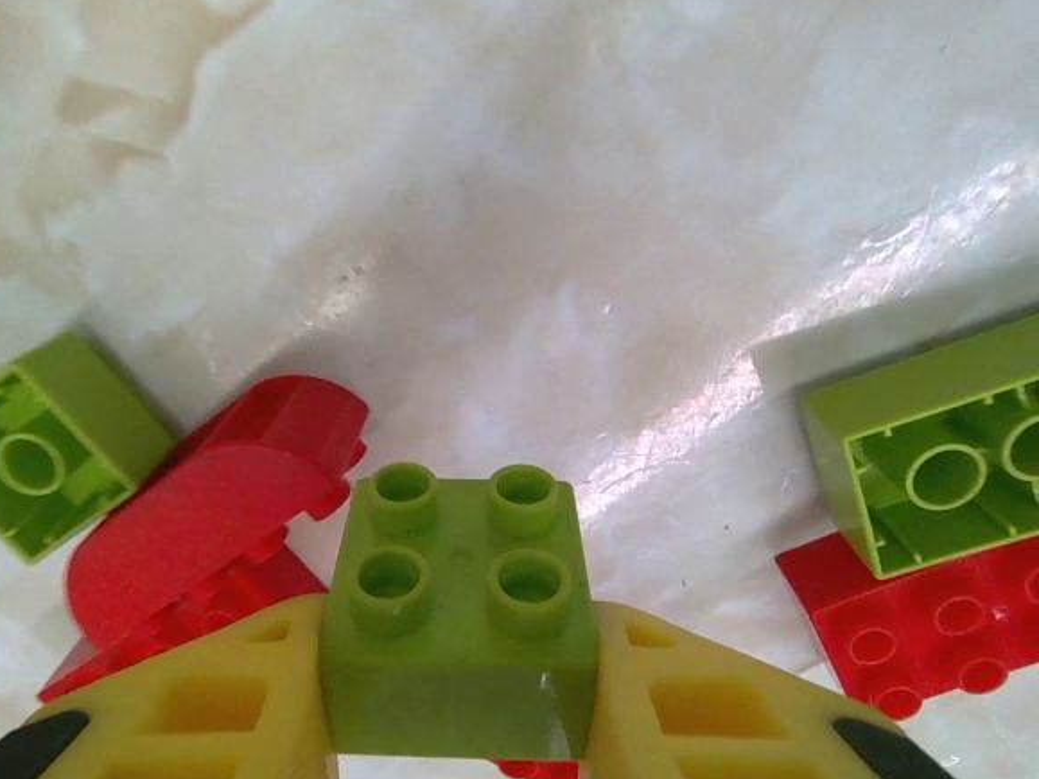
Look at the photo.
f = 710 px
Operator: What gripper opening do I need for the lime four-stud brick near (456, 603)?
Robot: 31 mm
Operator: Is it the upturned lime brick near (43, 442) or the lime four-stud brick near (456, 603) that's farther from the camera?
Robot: The upturned lime brick
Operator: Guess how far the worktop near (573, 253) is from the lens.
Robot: 133 mm
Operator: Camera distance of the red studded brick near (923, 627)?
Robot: 138 mm
